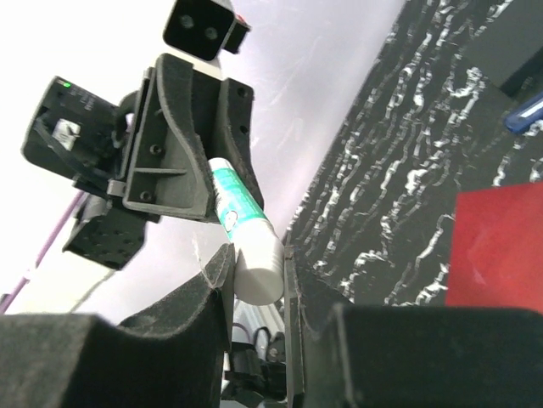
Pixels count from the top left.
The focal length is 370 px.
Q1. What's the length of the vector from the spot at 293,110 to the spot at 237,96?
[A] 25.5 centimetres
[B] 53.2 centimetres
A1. [B] 53.2 centimetres

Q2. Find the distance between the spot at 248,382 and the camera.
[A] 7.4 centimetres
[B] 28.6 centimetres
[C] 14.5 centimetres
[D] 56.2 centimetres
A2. [D] 56.2 centimetres

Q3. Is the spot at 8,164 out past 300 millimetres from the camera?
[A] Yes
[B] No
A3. [A] Yes

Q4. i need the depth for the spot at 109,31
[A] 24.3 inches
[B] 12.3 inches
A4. [A] 24.3 inches

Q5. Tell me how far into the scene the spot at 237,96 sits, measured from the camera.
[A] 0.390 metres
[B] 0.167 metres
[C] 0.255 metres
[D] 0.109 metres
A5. [C] 0.255 metres

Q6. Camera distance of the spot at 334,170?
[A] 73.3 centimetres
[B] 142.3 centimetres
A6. [A] 73.3 centimetres

